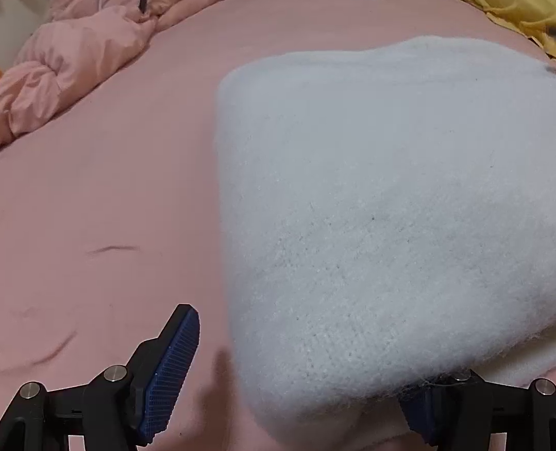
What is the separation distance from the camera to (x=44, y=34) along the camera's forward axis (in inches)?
18.99

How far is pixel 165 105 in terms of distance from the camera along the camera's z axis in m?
0.342

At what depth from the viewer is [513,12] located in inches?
15.09

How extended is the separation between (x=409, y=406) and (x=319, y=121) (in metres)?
0.115

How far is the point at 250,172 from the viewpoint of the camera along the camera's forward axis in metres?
0.126

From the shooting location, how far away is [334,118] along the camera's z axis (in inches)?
5.18

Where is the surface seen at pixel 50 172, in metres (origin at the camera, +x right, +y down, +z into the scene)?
(-0.275, -0.064, 0.308)

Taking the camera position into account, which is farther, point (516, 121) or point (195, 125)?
point (195, 125)

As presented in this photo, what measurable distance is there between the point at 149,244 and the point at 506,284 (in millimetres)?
193

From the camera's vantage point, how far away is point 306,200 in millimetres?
98

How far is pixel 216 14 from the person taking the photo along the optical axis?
750 mm

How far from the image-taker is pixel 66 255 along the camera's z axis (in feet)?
0.674

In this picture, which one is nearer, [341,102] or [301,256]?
[301,256]

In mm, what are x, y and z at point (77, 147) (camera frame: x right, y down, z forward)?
(-251, -97, 330)

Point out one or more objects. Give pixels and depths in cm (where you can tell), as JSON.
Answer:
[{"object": "yellow cloth", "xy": [537, 5]}, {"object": "pink bed sheet", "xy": [69, 237], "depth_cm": 21.8}, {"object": "crumpled pink duvet", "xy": [79, 52], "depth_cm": 44.1}, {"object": "white fuzzy knit sweater", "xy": [414, 206], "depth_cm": 8.4}]

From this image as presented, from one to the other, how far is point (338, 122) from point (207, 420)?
141 mm

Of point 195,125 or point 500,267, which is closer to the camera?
point 500,267

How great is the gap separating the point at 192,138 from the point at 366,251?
0.232m
